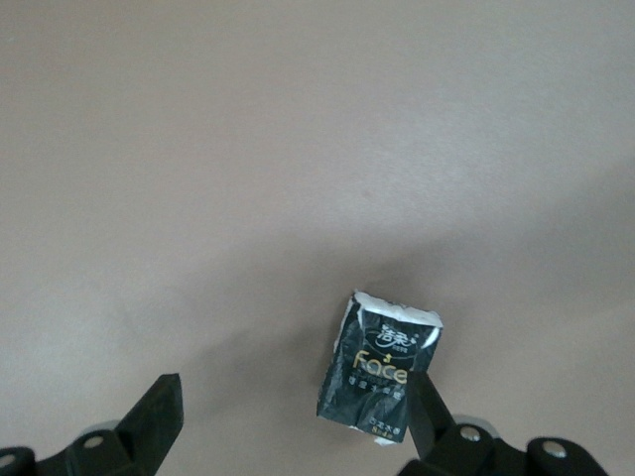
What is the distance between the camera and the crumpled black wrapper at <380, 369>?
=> 21.4 cm
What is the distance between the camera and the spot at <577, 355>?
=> 22.0 cm
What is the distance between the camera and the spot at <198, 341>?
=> 24.9 cm
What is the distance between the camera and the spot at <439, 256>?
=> 22.8 cm
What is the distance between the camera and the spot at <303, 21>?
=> 23.2 cm
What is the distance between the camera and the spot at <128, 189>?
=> 25.2 cm
